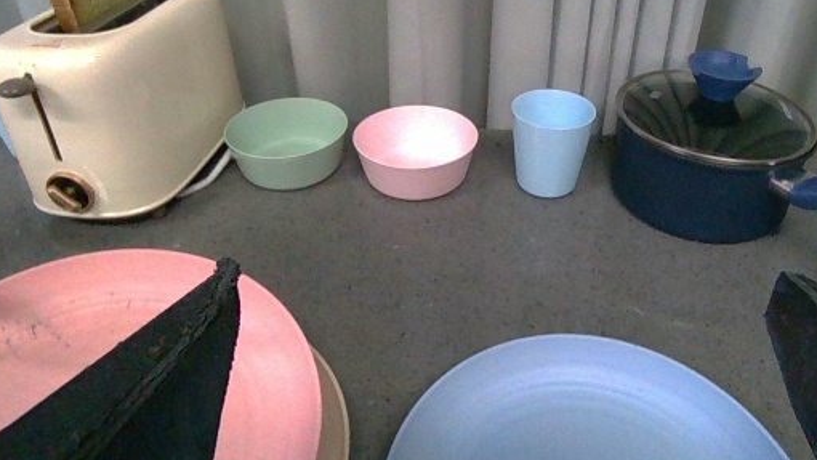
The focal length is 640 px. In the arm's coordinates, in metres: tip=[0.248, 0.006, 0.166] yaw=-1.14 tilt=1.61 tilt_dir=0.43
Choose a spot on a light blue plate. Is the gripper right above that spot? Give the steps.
Light blue plate: pixel (555, 428)
Going straight down, the gripper lands: below the image
Error right in the image ≈ 0.049 m
Error up in the image ≈ 0.181 m
Image right, in the arm's axes = (cos(yaw), sin(yaw)) = (cos(-1.14), sin(-1.14)) = (0.418, -0.909)
Image up, in the arm's axes = (-sin(yaw), cos(yaw)) = (0.909, 0.418)
Move = error right × image right + error up × image up = 0.049 × (0.418, -0.909) + 0.181 × (0.909, 0.418) = (0.185, 0.031) m
Target = tip + move = (0.248, 0.006) + (0.185, 0.031) = (0.433, 0.037) m
Distance to move = √(0.185² + 0.031²) = 0.188 m
Lined up (within 0.02 m)? 0.188 ≥ 0.02, so no
